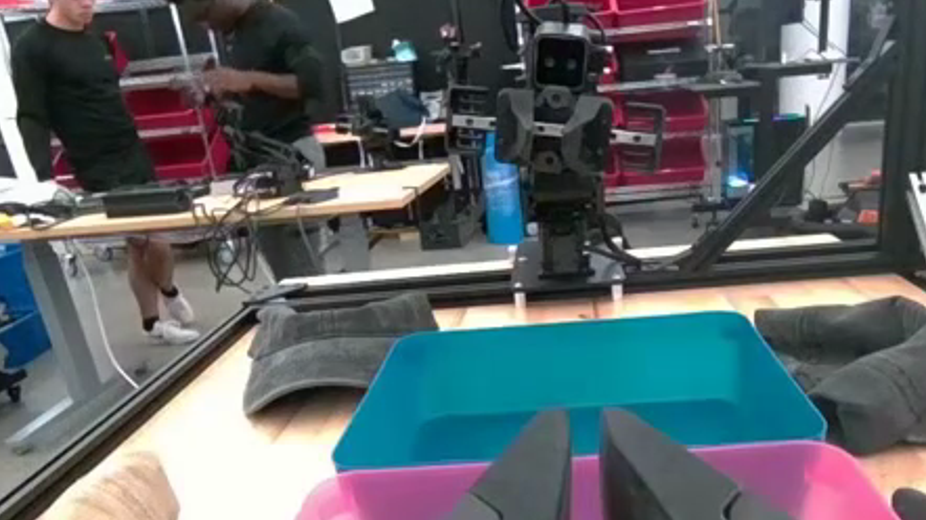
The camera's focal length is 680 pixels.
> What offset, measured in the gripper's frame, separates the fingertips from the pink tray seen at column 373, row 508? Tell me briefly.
Travel 3.5 inches left, 6.0 inches down and 7.8 inches forward.
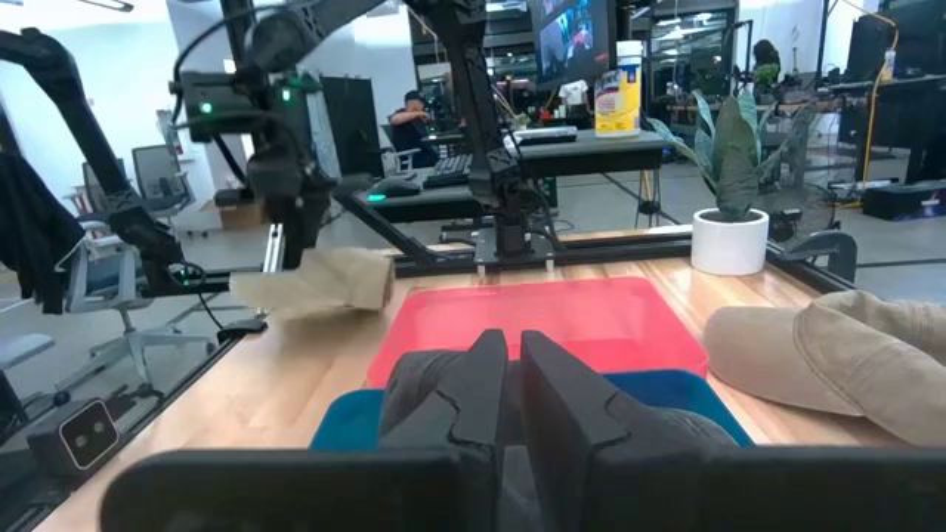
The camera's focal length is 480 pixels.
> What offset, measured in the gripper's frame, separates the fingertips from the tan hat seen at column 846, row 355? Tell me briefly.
Travel 10.8 inches right, 5.2 inches down and 8.5 inches forward.
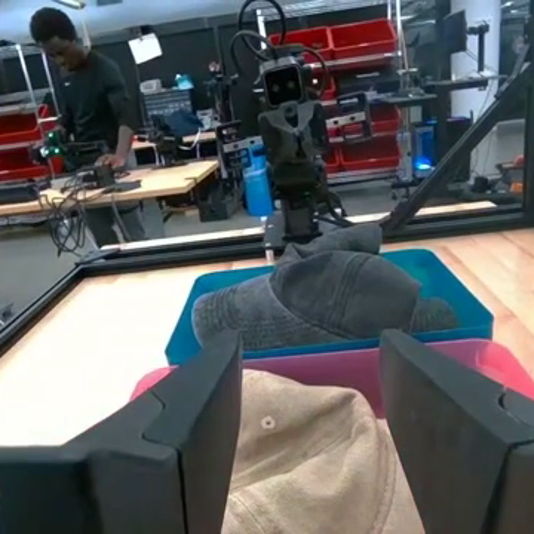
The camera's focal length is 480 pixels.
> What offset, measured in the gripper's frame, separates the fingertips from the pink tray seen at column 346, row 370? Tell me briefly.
Travel 1.8 inches right, 5.2 inches down and 8.2 inches forward.
